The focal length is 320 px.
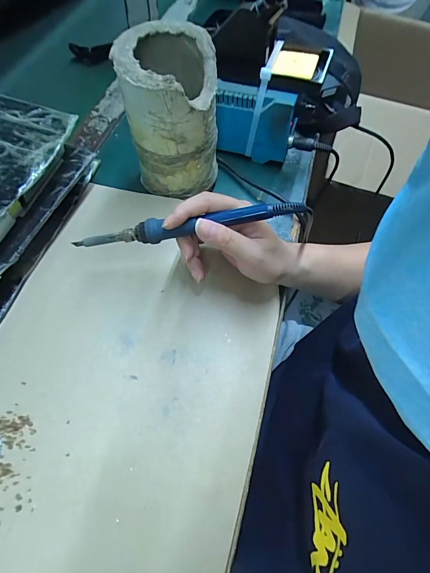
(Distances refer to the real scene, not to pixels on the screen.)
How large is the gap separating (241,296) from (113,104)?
374 mm

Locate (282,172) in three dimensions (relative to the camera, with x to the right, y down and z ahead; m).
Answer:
(0.096, -0.165, 0.457)

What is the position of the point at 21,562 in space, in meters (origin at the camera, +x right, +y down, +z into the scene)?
(-0.146, 0.208, 0.239)

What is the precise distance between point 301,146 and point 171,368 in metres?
0.339

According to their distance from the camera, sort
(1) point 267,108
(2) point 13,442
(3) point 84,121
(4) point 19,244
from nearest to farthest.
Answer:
(2) point 13,442 < (4) point 19,244 < (1) point 267,108 < (3) point 84,121

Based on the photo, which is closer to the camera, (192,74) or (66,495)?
(66,495)

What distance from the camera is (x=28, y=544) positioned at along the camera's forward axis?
243mm

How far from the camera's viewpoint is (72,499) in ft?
0.844

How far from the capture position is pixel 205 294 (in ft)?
1.105

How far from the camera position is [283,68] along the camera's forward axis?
1.291 feet

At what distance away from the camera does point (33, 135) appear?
333 millimetres

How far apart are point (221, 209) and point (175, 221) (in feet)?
0.137

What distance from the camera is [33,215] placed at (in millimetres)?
330

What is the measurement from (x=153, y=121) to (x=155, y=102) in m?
0.022

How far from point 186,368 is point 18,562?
0.619 feet

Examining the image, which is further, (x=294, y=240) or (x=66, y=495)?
(x=294, y=240)

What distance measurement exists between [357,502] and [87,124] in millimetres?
536

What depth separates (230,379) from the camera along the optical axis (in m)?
0.301

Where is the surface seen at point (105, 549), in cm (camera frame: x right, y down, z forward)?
(-8.4, 20.3, 24.4)

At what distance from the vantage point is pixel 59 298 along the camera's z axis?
0.339 m

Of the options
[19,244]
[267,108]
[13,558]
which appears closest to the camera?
[13,558]

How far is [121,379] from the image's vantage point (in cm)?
30.2

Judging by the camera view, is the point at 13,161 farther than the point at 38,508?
Yes
